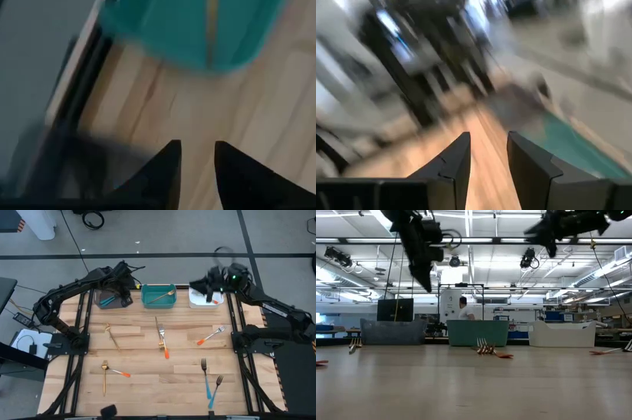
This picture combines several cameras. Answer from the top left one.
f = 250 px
Query: If we only count the gripper's forward direction, how far is the teal bin at <163, 24> from the fingertips? (Unit: centimeters)
Result: The teal bin at <163, 24>: 20.4 centimetres.
Query: what correction lines the end effector up with the teal bin at <163, 24>? horizontal and vertical
(Unit: centimeters)
Result: The move is 3.0 centimetres left and 5.2 centimetres up.
